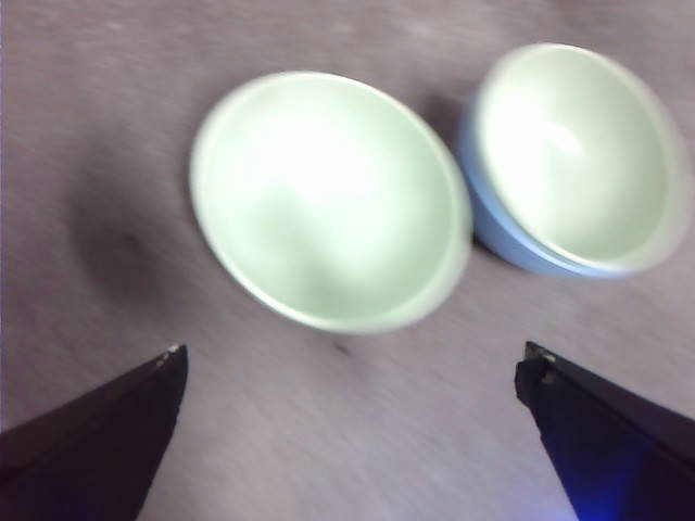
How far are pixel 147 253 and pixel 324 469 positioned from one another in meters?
0.147

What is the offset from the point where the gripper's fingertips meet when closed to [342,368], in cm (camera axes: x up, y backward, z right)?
(-3.4, -14.4, -0.7)

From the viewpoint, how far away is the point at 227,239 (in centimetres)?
25.0

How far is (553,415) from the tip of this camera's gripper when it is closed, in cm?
5.2

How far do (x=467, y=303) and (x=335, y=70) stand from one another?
0.186m

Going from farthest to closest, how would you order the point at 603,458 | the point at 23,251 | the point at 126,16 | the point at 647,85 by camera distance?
the point at 647,85
the point at 126,16
the point at 23,251
the point at 603,458

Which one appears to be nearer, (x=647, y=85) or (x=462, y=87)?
(x=462, y=87)

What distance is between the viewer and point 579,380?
9.3cm

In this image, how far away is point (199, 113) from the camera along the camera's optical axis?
0.303 meters

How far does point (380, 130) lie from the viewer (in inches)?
11.49

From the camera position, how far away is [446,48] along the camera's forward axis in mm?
390

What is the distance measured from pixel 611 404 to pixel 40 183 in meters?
0.281

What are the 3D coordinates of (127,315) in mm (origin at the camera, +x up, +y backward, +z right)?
(-28, -251, -116)

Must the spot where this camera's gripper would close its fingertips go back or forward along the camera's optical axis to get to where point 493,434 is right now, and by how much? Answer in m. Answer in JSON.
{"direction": "back", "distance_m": 0.047}

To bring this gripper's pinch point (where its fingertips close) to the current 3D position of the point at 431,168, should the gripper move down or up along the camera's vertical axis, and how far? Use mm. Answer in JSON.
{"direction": "up", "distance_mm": 81}

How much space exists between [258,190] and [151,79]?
0.322 ft

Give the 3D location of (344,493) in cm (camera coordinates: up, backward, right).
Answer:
(-11.9, -25.4, -0.6)

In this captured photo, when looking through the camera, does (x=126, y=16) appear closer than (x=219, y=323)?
No

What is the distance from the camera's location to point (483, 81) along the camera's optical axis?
0.392 metres

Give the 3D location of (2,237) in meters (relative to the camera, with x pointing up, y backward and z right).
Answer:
(0.012, -0.246, -0.175)

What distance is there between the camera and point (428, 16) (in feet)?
1.300

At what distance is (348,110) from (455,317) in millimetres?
143

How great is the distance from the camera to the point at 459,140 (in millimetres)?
306

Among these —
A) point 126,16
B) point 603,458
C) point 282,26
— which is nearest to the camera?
point 603,458

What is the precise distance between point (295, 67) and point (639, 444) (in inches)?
12.55

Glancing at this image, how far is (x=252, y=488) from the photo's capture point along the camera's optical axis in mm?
89

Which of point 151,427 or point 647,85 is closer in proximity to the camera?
point 151,427
